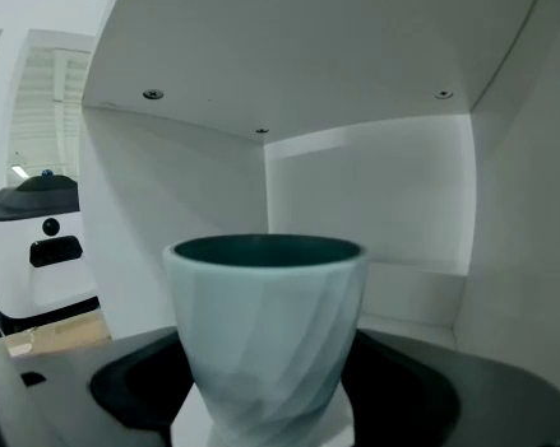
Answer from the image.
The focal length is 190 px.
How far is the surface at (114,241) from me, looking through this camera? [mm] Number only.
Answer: 122
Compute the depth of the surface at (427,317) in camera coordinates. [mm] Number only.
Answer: 181
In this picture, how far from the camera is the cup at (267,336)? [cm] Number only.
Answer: 4.3
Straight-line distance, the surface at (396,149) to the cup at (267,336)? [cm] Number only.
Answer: 23.6
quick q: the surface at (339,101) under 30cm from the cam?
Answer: Yes
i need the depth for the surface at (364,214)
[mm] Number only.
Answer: 226
